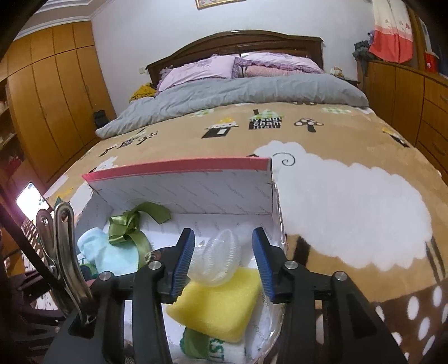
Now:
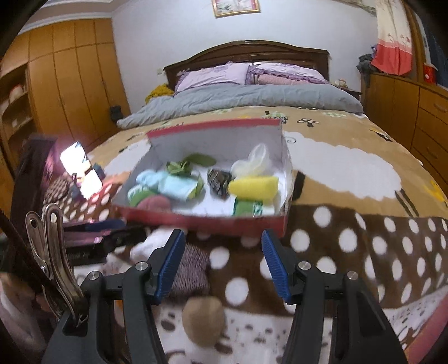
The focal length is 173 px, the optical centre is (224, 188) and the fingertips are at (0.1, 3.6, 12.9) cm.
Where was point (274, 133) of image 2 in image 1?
[259, 180]
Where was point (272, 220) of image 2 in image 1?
out of view
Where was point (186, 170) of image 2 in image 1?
[127, 237]
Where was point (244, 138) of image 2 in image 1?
[214, 184]
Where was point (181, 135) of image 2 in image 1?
[128, 179]
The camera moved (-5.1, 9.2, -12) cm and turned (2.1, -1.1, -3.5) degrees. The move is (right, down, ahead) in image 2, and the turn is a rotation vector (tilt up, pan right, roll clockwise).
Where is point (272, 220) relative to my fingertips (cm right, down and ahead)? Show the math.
Match in image 1: out of view, so can't triangulate
Estimated depth ≈ 17.8 cm
Right of the camera ≈ 5.1 cm
Down from the camera ≈ 3.4 cm
Offset = (right, down, depth) - fingertips = (5.1, 3.4, 17.8) - (0.1, 3.6, 12.9) = (5.0, -0.2, 4.9) cm
Between the fingers? no
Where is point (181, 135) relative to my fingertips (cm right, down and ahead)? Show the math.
Match in image 1: (128, 179)
Lens distortion: too large to triangulate
Estimated depth ≈ 32.0 cm
Right of the camera ≈ -8.5 cm
Down from the camera ≈ -10.3 cm
Offset = (right, down, depth) - fingertips = (-8.5, -10.3, 32.0) - (0.1, 3.6, 12.9) = (-8.6, -13.9, 19.1) cm
Between the fingers? no
